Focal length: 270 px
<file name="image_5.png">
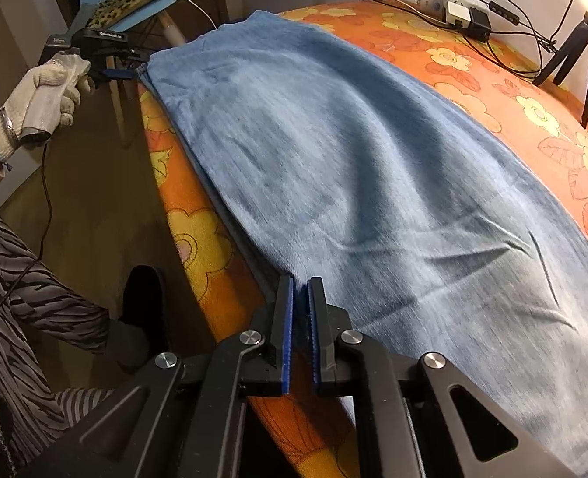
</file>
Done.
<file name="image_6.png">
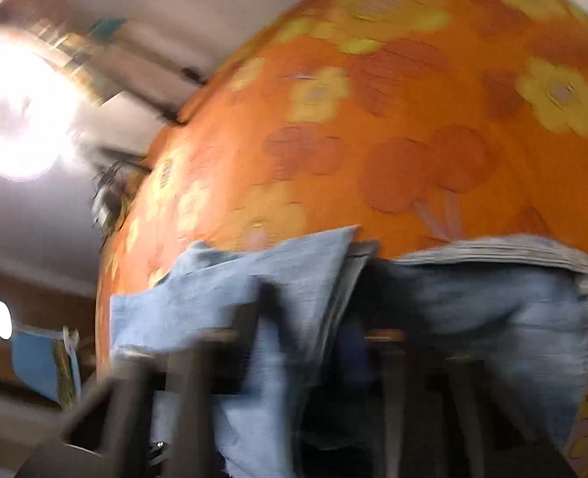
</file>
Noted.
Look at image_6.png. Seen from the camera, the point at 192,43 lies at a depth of 37 centimetres.
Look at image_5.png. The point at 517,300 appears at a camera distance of 11 centimetres.
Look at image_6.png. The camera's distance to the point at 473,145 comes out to 13 centimetres.
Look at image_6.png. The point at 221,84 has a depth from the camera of 40 centimetres.
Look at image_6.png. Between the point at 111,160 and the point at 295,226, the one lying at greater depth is the point at 111,160.
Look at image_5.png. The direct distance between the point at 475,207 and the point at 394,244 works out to 6 centimetres.
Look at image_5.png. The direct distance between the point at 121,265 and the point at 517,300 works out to 73 centimetres.
